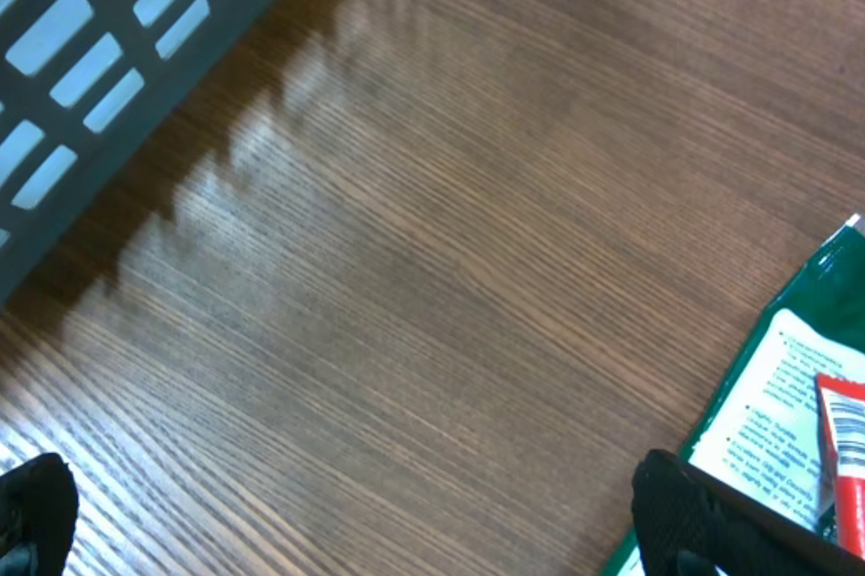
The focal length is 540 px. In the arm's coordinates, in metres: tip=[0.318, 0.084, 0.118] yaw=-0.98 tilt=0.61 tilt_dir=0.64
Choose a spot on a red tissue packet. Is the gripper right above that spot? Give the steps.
Red tissue packet: at (854, 415)
Spot straight below the gripper: (367, 423)
Gap right in the image ≈ 0.178 m
Gap up in the image ≈ 0.007 m
Image right, in the arm's axes = (cos(yaw), sin(yaw)) = (cos(-0.98), sin(-0.98)) = (0.557, -0.830)
Image up, in the arm's axes = (-sin(yaw), cos(yaw)) = (0.830, 0.557)
Move = gap right * image right + gap up * image up = 0.178 * (0.557, -0.830) + 0.007 * (0.830, 0.557) = (0.105, -0.144) m
New position = tip + move = (0.318, 0.084) + (0.105, -0.144) = (0.423, -0.060) m
Distance to move = sqrt(0.105^2 + (-0.144)^2) = 0.178 m
Lined up (within 0.02 m)? 0.178 >= 0.02, so no
